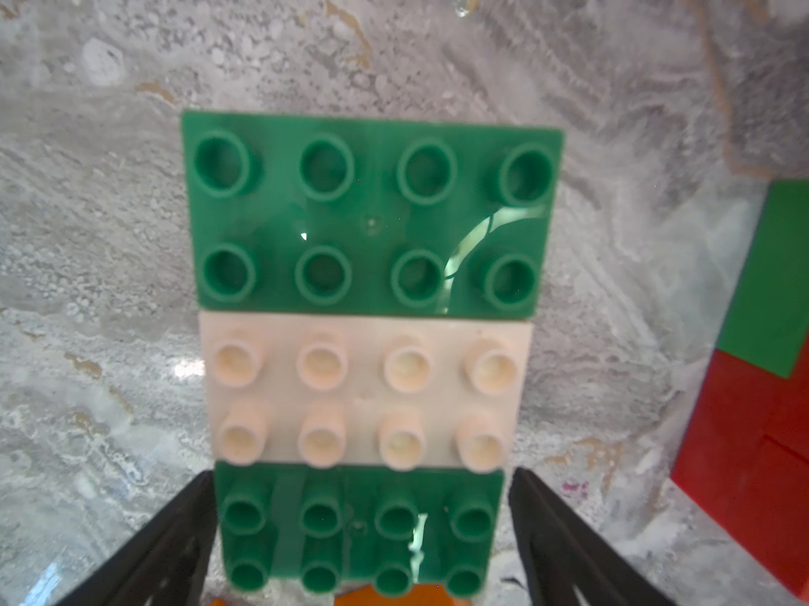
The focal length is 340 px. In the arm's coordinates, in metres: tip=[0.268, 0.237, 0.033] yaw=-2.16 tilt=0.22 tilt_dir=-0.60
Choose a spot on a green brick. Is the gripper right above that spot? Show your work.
Green brick: pixel (325, 230)
Going straight down, the gripper lands at: (363, 490)
Gap right in the picture: about -0.007 m
Gap up in the picture: about 0.068 m
Picture right, in the arm's axes = (cos(yaw), sin(yaw)) = (cos(-2.16), sin(-2.16)) = (-0.556, -0.831)
Picture up, in the arm's axes = (-sin(yaw), cos(yaw)) = (0.831, -0.556)
Move = gap right * picture right + gap up * picture up = -0.007 * (-0.556, -0.831) + 0.068 * (0.831, -0.556) = (0.060, -0.032) m
New position = tip + move = (0.268, 0.237) + (0.060, -0.032) = (0.328, 0.205) m
Distance to move = sqrt(0.060^2 + (-0.032)^2) = 0.068 m
Lined up (within 0.02 m)? 0.068 >= 0.02, so no
